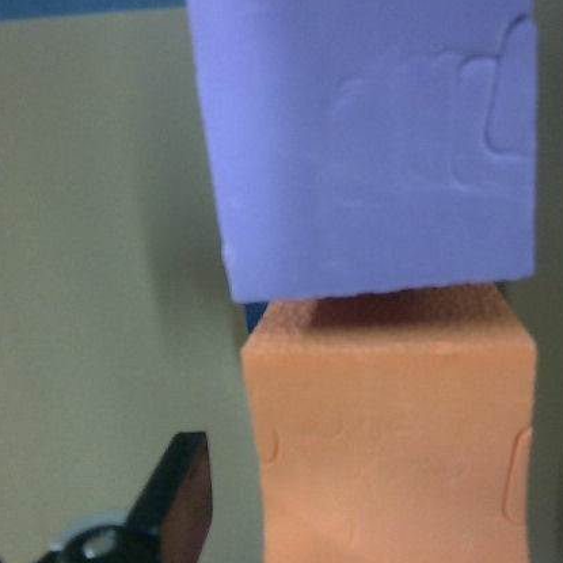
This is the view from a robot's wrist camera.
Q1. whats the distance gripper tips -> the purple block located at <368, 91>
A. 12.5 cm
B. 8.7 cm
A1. B

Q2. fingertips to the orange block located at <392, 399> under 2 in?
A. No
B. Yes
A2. B

